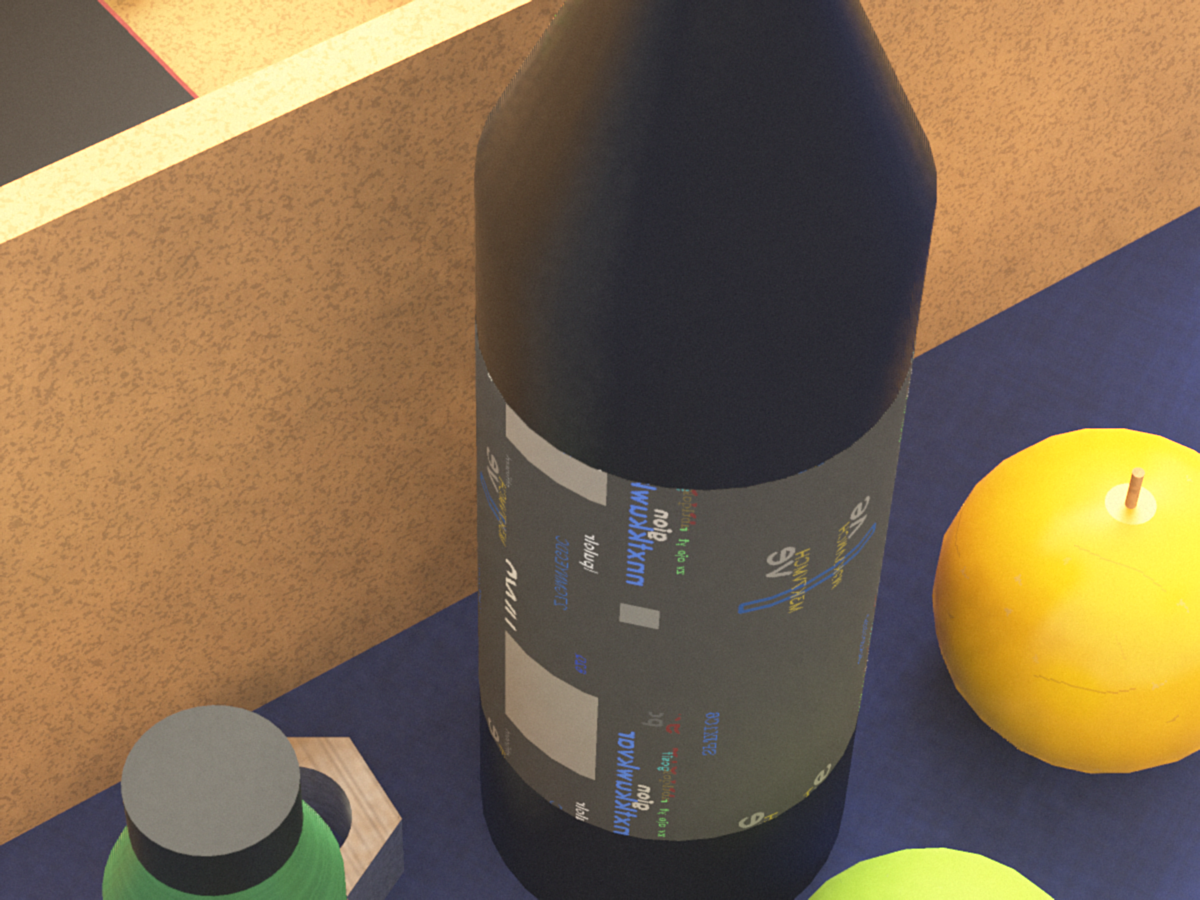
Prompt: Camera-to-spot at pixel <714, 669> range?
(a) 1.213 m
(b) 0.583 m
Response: b

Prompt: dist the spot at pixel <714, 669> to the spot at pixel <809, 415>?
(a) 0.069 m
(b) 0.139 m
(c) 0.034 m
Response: a

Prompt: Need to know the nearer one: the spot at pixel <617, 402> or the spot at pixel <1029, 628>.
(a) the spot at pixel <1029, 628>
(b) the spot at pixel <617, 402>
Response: b

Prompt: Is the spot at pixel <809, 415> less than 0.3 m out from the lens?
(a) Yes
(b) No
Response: b

